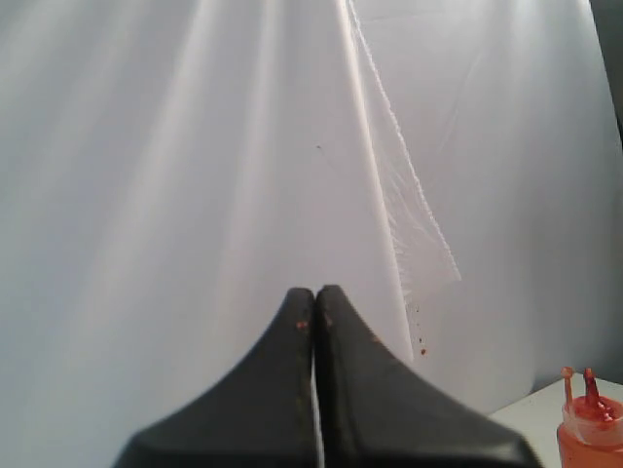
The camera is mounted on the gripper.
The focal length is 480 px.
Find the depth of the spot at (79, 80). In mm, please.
~452mm
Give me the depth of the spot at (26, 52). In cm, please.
~43.2cm
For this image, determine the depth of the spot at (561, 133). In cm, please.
~82.2cm
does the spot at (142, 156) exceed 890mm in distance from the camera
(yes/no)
no
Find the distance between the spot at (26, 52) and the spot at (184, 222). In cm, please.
~20.8cm
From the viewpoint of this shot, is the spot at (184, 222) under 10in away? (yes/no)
no
